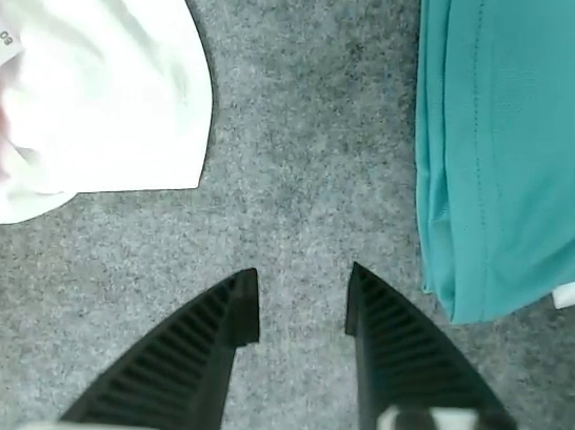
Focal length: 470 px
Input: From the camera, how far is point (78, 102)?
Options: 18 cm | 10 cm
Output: 18 cm
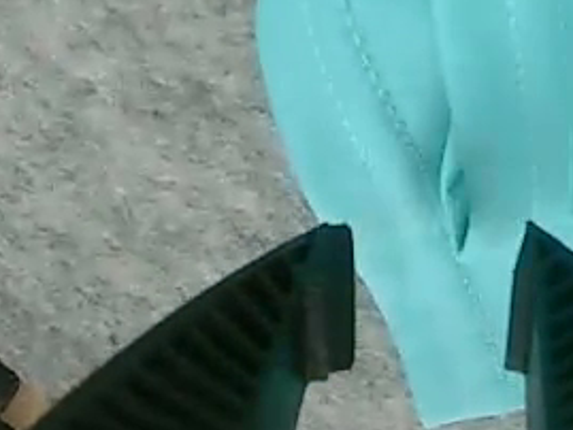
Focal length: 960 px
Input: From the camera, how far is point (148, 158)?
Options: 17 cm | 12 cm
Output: 17 cm
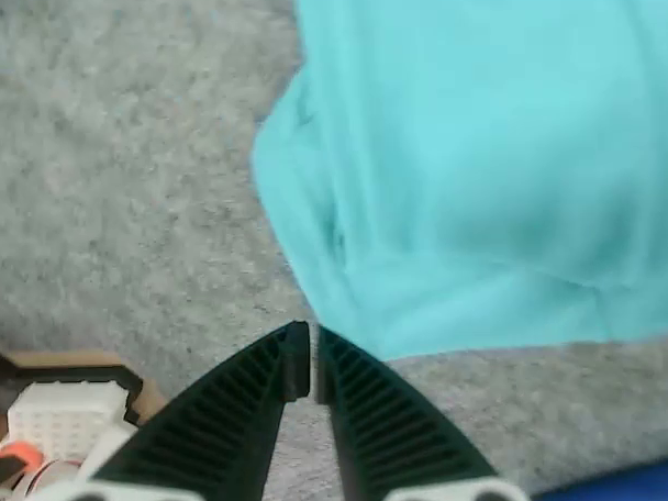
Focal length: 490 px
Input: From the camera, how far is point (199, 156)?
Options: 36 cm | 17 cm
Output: 17 cm
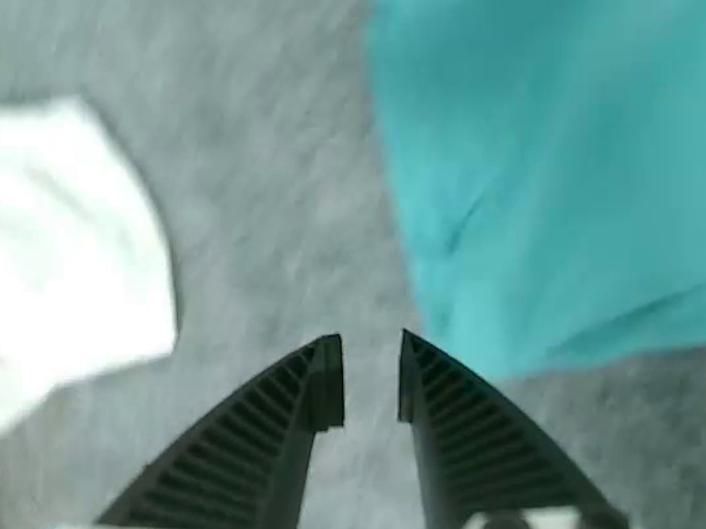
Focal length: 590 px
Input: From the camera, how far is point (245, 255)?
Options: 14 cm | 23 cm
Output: 23 cm
